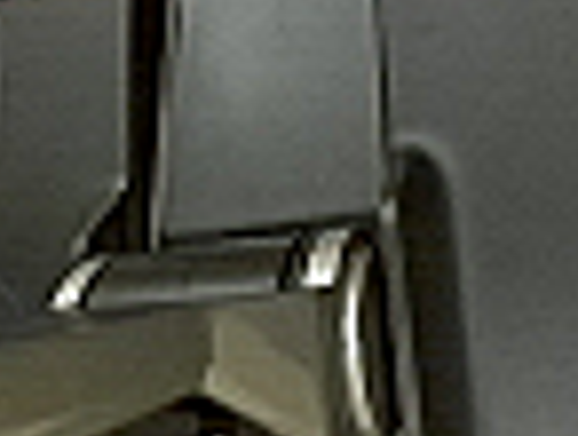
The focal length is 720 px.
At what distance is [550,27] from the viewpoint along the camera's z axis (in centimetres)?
40.4

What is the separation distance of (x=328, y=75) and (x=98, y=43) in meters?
0.18

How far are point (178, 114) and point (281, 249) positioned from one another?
0.20m

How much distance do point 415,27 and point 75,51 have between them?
26.5 centimetres

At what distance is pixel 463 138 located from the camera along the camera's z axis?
414 mm

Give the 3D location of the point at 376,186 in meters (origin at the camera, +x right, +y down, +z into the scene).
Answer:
(0.058, -0.021, 0.473)

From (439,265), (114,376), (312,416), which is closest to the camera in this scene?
(114,376)

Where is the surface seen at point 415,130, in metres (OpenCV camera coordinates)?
(0.077, -0.053, 0.426)

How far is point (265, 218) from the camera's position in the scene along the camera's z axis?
492 millimetres

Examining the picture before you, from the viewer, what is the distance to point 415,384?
0.39 meters

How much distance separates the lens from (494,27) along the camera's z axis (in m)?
0.42

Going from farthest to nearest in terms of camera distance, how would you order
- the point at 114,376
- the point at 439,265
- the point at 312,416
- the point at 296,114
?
the point at 296,114 > the point at 439,265 > the point at 312,416 > the point at 114,376

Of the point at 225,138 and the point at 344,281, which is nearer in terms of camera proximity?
the point at 344,281

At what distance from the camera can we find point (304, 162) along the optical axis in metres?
0.49

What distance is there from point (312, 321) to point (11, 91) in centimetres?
36.0

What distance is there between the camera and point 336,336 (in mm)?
340

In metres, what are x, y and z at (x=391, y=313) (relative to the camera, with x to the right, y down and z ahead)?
(0.055, 0.051, 0.383)

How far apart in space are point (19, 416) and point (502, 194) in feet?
0.95

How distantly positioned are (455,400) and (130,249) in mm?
242

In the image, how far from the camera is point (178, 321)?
0.864 ft

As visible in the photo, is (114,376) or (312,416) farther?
(312,416)

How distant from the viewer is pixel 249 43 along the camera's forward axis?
52.3 centimetres
